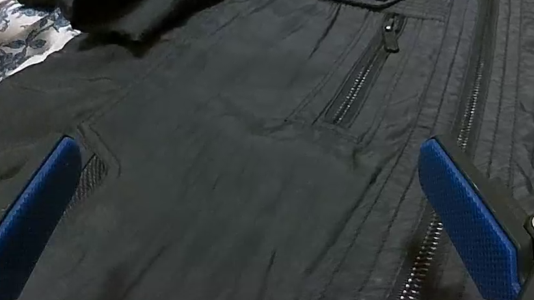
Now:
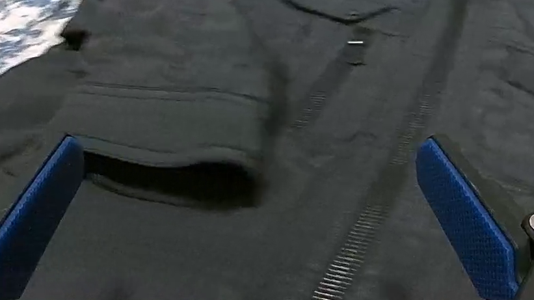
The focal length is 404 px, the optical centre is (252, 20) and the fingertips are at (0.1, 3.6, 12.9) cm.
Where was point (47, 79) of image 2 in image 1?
[50, 88]
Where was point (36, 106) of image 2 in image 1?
[39, 117]
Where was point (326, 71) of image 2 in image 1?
[359, 60]
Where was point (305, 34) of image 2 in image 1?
[333, 24]
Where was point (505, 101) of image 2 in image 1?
out of view
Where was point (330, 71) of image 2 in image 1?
[364, 60]
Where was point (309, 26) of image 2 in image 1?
[337, 15]
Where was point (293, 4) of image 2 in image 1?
out of view
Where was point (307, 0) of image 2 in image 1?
out of view
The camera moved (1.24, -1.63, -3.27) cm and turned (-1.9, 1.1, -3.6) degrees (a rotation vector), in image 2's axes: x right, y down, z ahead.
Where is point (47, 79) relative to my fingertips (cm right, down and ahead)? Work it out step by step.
In image 1: (50, 88)
Lens distortion: too large to triangulate
Depth ≈ 29.8 cm
Right of the camera ≈ -16.8 cm
Down from the camera ≈ 4.9 cm
From the fingertips = (right, down, depth) − fingertips = (-16.8, 4.9, 29.8) − (0.1, 3.6, 12.9) = (-16.9, 1.3, 16.9) cm
Between the fingers? no
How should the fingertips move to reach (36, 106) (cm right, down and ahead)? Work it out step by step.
In image 1: (39, 117)
Lens distortion: noticeable, but triangulation still works here
Corrected for the turn = (39, 117) rotated by (1.9, -1.1, 3.6) degrees = (25, 90)
Disparity in y = 90 − 106 = -16 px
Pixels from centre = 90 − 20 = 70 px
Depth = (focal length × move down − pixels from centre × move ahead) / disparity = (404 × (-1.63) − 70 × (-3.27)) / (-16) = (-658.52 − (-228.9)) / (-16) = -429.62 / (-16) = 26.9 cm
Right of the camera ≈ -16.3 cm
Down from the camera ≈ 6.5 cm
From the fingertips = (right, down, depth) − fingertips = (-16.3, 6.5, 26.9) − (0.1, 3.6, 12.9) = (-16.4, 2.9, 14.0) cm
Between the fingers? no
